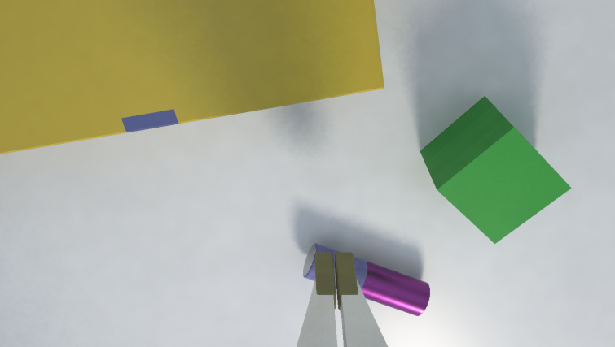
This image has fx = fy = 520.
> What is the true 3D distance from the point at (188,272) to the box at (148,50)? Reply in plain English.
As the crow flies, the point at (188,272) to the box at (148,50) is 11.0 cm.
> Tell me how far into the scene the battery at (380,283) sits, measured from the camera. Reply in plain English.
Measured from the camera, the battery at (380,283) is 20.3 cm away.
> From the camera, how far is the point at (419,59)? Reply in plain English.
The depth of the point at (419,59) is 17.6 cm.
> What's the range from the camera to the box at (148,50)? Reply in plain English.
The range from the camera to the box at (148,50) is 13.8 cm.
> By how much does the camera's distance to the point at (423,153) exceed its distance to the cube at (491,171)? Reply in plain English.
Relative to the cube at (491,171), the point at (423,153) is further back by 2.6 cm.
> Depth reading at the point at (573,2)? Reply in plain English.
Seen from the camera, the point at (573,2) lies at a depth of 16.7 cm.
